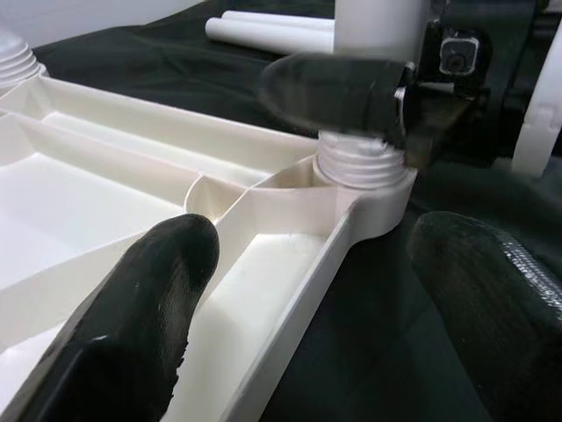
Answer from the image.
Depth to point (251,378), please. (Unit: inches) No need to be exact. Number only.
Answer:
4
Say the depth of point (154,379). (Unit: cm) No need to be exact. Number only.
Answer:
6
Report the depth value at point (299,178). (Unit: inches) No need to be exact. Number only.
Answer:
8
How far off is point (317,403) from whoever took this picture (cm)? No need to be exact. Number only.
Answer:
13
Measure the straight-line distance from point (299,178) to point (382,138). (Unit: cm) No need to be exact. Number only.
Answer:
8
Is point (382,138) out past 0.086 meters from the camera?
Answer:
yes
